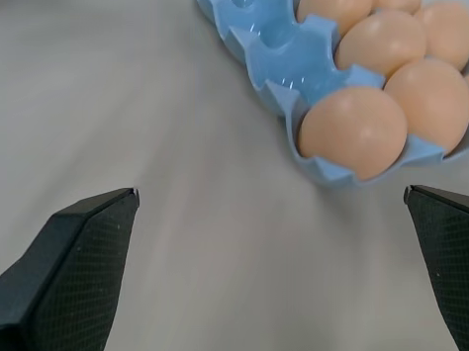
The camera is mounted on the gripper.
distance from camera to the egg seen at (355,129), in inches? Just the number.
6.4

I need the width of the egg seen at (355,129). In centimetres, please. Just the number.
4.3

